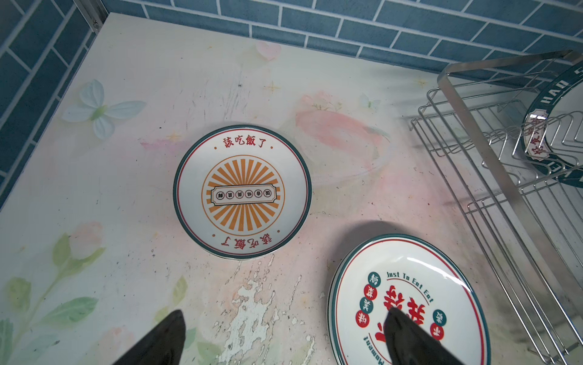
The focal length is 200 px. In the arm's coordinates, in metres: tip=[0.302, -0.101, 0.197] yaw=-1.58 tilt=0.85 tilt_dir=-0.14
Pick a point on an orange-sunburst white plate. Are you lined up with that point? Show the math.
Orange-sunburst white plate: pixel (241, 180)
Where the gripper would land if it went straight down: (260, 297)
Gap right in the picture ~ -0.033 m
Gap up in the picture ~ 0.142 m
Picture right, in the arm's axes = (cos(yaw), sin(yaw)) = (cos(-1.58), sin(-1.58)) = (-0.009, -1.000)
Picture up, in the arm's axes = (-sin(yaw), cos(yaw)) = (1.000, -0.009)
Move = gap right * picture right + gap up * picture up = -0.033 * (-0.009, -1.000) + 0.142 * (1.000, -0.009) = (0.142, 0.032) m
Goal = tip + move = (0.302, -0.101) + (0.142, 0.032) = (0.444, -0.069) m
Distance to move = sqrt(0.142**2 + 0.032**2) = 0.146 m
Lined up (within 0.02 m)? 0.146 >= 0.02, so no
